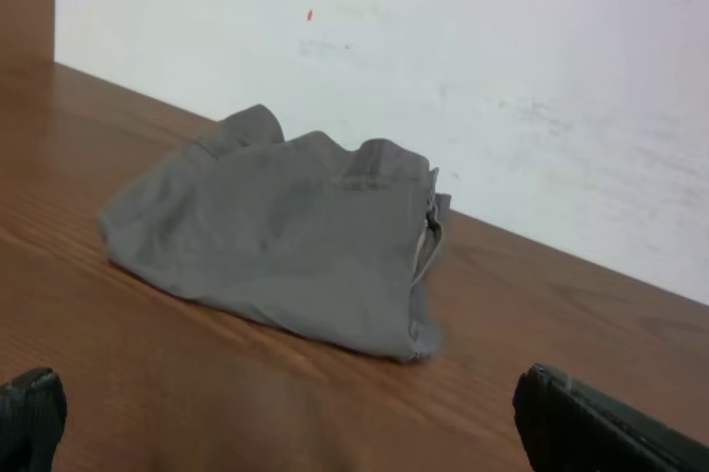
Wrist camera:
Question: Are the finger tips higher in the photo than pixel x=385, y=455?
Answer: yes

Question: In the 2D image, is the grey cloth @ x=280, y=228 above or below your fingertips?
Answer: above

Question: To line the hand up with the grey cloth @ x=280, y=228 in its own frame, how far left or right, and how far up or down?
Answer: left: 1.0 centimetres, then down: 10.6 centimetres

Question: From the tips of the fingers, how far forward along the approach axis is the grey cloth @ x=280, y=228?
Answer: 28.0 centimetres

